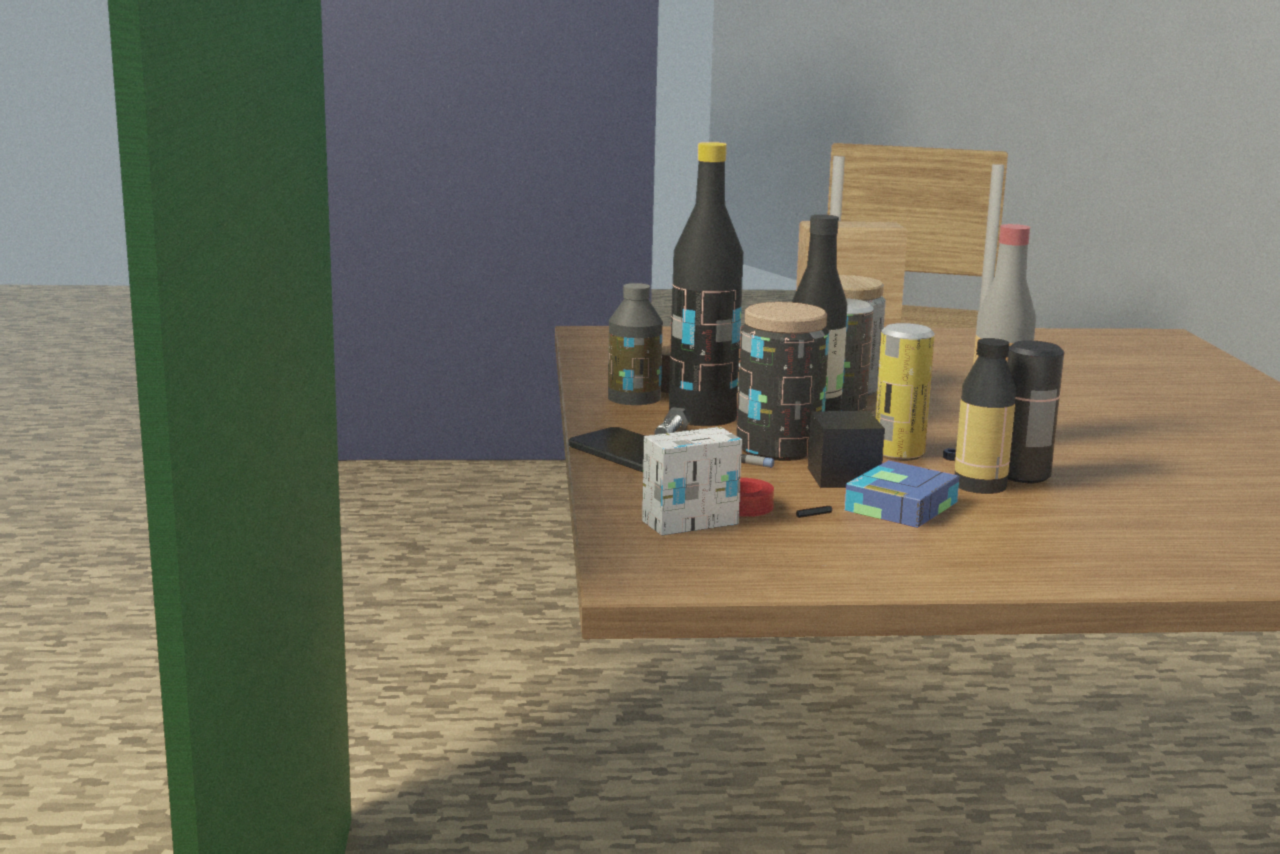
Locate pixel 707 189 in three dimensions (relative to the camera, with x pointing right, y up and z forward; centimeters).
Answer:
(7.1, 25.1, 160.0)

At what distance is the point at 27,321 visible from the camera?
17.583ft

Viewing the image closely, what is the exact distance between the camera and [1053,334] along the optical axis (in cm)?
211.3

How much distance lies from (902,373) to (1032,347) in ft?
0.429

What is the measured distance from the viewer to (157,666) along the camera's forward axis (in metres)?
2.786

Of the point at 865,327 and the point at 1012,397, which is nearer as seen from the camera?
the point at 1012,397

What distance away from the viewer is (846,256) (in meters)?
2.946

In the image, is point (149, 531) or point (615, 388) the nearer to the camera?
point (149, 531)

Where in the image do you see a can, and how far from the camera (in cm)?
(1034,408), 146.6 cm

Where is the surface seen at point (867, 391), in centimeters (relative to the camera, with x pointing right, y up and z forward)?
(25.8, 4.0, 171.8)

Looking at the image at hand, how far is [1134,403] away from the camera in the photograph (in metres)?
1.781

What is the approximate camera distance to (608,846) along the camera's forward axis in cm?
225.1

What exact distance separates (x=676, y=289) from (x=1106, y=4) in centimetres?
366.0

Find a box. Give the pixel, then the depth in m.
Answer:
(902, 493), 1.372 m

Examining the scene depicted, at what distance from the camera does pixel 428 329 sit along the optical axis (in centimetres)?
386.3

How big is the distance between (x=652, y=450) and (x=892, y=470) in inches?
9.94

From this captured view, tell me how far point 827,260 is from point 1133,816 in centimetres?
124.0

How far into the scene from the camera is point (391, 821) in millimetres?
2303

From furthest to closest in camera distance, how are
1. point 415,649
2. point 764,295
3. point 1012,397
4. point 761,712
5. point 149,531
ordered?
1. point 764,295
2. point 415,649
3. point 761,712
4. point 1012,397
5. point 149,531
